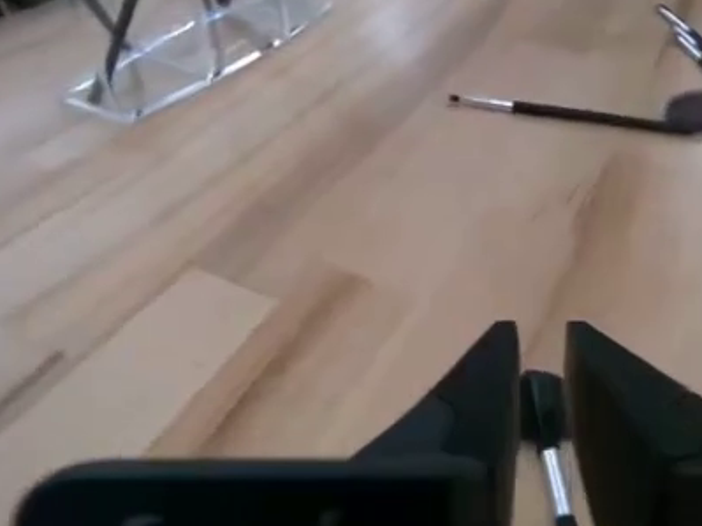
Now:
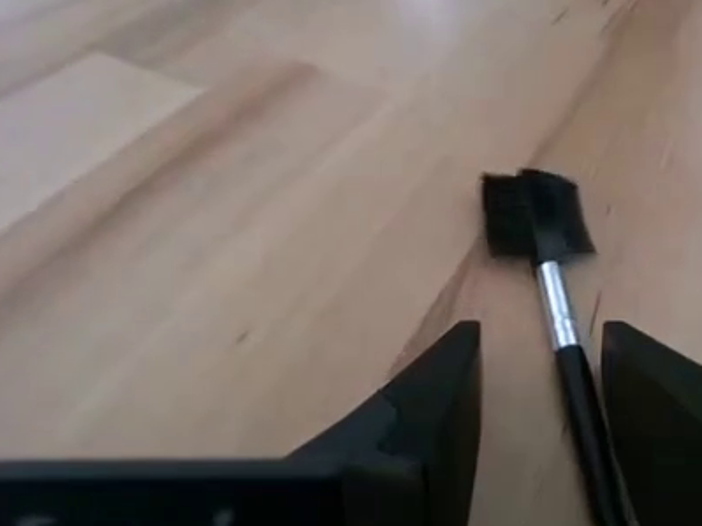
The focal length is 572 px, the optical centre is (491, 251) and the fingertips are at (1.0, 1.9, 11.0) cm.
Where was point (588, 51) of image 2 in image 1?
[560, 248]
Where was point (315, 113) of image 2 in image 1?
[362, 322]
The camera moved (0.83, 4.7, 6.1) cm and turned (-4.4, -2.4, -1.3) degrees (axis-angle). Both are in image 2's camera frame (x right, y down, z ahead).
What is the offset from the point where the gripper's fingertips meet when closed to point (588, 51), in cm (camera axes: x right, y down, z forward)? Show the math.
In image 1: (560, 248)
Lens distortion: small
Corrected for the turn = (560, 248) rotated by (4.4, 2.4, 1.3) degrees = (585, 206)
Shift in y = 206 - 51 = 155 px
Pixels from centre = 206 - 251 = -45 px
Depth = (focal length · move down - pixels from centre · move ahead) / shift = (572 · 4.7 - (-45) · 6.1) / 155 = (2688.4 - (-274.5)) / 155 = 2962.9 / 155 = 19.1 cm
Right of the camera = (x - centre x) · depth / focal length = (588 - 491) · 19.1 / 572 = 3.2 cm
Down from the camera = (y - centre y) · depth / focal length = (51 - 251) · 19.1 / 572 = -6.7 cm
From the fingertips = (right, down, depth) - fingertips = (3.2, -6.7, 19.1) - (1.0, 1.9, 11.0) = (2.2, -8.6, 8.1) cm
Between the fingers? no
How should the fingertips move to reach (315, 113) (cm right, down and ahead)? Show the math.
In image 1: (362, 322)
Lens distortion: small
Corrected for the turn = (362, 322) rotated by (4.4, 2.4, 1.3) degrees = (387, 275)
Shift in y = 275 - 113 = 162 px
Pixels from centre = 275 - 251 = 24 px
Depth = (focal length · move down - pixels from centre · move ahead) / shift = (572 · 4.7 - 24 · 6.1) / 162 = (2688.4 - 146.4) / 162 = 2542 / 162 = 15.7 cm
Right of the camera = (x - centre x) · depth / focal length = (315 - 491) · 15.7 / 572 = -4.8 cm
Down from the camera = (y - centre y) · depth / focal length = (113 - 251) · 15.7 / 572 = -3.8 cm
From the fingertips = (right, down, depth) - fingertips = (-4.8, -3.8, 15.7) - (1.0, 1.9, 11.0) = (-5.8, -5.7, 4.7) cm
Between the fingers? no
